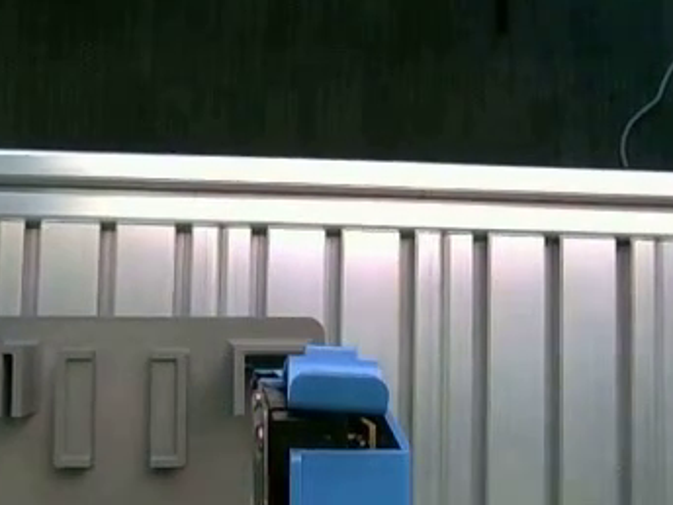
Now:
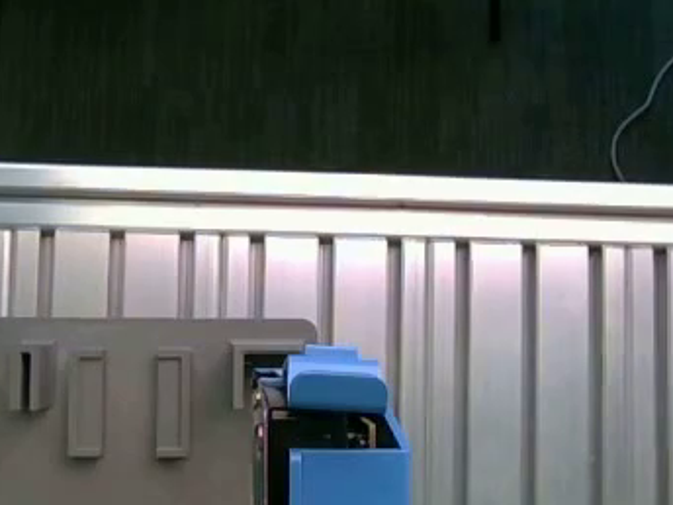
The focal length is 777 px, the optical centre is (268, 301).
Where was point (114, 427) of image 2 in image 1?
[104, 435]
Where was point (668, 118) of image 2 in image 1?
out of view
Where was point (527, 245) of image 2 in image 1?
[550, 238]
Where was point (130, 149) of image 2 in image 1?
[127, 145]
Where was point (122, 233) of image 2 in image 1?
[113, 225]
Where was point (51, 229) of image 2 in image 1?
[37, 221]
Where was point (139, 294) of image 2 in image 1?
[132, 291]
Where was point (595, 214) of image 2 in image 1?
[623, 205]
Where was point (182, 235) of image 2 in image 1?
[179, 227]
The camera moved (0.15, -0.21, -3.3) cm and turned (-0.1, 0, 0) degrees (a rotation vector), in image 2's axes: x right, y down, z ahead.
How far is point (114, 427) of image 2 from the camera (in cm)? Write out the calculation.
Match in image 1: (104, 435)
Lens distortion: small
Corrected for the turn = (104, 435) rotated by (0.1, 0, 0) degrees = (104, 434)
Disparity in x = 104 − 114 = -10 px
Pixels from centre = 104 − 268 = -164 px
Depth = (focal length × move right − pixels from centre × move ahead) / disparity = (777 × 0.15 − (-164) × (-3.3)) / (-10) = (116.55 − 541.2) / (-10) = -424.65 / (-10) = 42.5 cm
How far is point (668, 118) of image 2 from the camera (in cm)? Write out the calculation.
Match in image 1: out of view, so can't triangulate
Estimated depth ≈ 129.7 cm
